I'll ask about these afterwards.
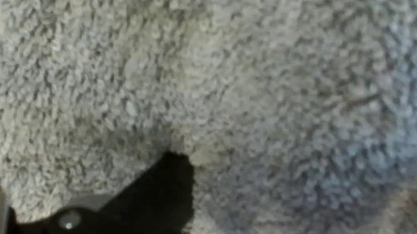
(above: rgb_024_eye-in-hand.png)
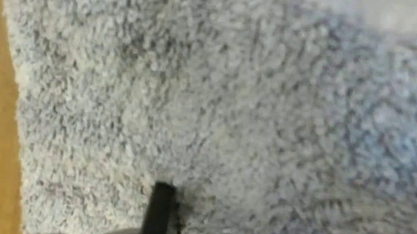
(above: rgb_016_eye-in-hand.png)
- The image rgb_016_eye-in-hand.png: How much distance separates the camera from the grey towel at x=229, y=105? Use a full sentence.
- The grey towel at x=229, y=105 is at a depth of 13.8 cm.
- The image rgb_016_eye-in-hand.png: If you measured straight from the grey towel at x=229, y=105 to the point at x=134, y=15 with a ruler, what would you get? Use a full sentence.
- The 3D distance between the grey towel at x=229, y=105 and the point at x=134, y=15 comes to 3.8 cm.
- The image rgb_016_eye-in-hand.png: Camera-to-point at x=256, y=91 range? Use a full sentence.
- From the look of it, the point at x=256, y=91 is 13.2 cm from the camera.
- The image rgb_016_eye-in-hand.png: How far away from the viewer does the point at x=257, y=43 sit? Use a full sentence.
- The camera is separated from the point at x=257, y=43 by 12.8 cm.
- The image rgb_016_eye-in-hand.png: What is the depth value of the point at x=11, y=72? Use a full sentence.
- The distance from the camera to the point at x=11, y=72 comes out to 17.6 cm.
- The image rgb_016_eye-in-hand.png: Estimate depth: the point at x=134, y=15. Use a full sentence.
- Relative to the camera, the point at x=134, y=15 sits at a depth of 14.1 cm.
